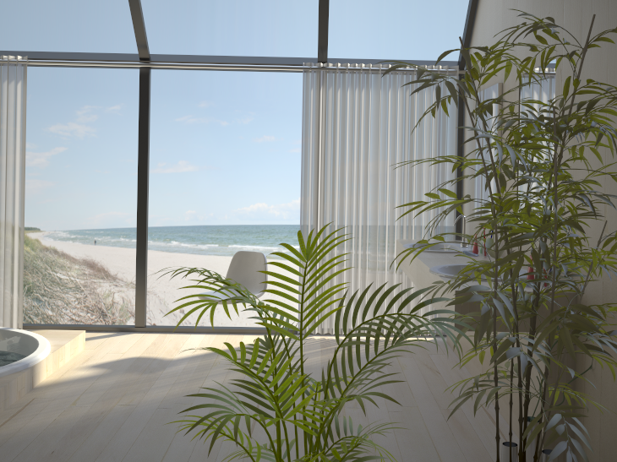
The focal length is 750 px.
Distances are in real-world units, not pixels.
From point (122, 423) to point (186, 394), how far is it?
21.7 inches

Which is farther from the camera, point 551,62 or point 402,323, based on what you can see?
point 551,62

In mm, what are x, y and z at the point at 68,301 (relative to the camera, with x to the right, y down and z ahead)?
(-4864, 1422, 15472)

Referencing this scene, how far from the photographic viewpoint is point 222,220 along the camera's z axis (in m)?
16.1

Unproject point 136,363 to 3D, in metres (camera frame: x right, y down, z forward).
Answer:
(-1.12, 0.86, 4.99)

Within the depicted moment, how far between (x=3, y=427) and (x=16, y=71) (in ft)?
9.65

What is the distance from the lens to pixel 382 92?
566 centimetres

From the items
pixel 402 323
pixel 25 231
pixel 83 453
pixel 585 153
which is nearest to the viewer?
pixel 402 323

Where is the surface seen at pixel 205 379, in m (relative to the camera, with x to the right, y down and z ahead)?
(-0.62, 0.90, 4.64)

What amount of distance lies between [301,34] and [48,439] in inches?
523

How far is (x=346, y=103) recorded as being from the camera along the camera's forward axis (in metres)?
5.62

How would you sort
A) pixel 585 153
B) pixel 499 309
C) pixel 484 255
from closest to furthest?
1. pixel 499 309
2. pixel 585 153
3. pixel 484 255

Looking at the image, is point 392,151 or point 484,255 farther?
point 392,151

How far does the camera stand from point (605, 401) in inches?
115

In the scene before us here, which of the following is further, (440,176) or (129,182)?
(129,182)

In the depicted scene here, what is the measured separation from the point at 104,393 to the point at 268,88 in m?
12.2

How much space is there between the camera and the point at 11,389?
4108 millimetres

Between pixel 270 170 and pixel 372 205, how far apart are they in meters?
10.5

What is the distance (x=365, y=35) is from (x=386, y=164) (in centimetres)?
1067

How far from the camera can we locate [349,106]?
568 cm

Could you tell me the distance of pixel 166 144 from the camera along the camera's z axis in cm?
1581

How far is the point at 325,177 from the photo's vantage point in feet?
18.6

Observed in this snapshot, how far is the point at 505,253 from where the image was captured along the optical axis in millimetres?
4461
